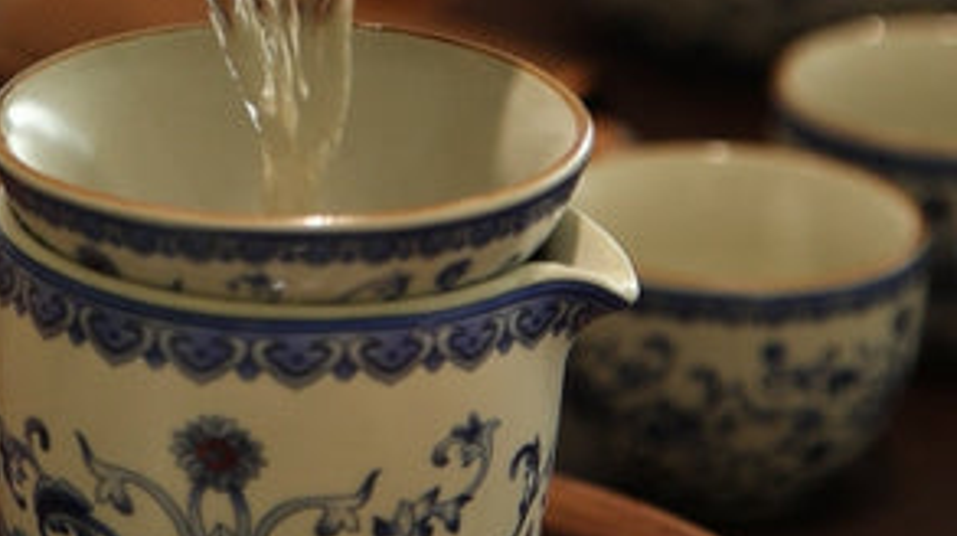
### Would the white teacup with blue pattern seen at (749, 325) go between two walls 10 cm apart?
A. No
B. Yes
B

### depth from camera for the white teacup with blue pattern seen at (749, 325)
A. 104.2 cm
B. 74.3 cm
B

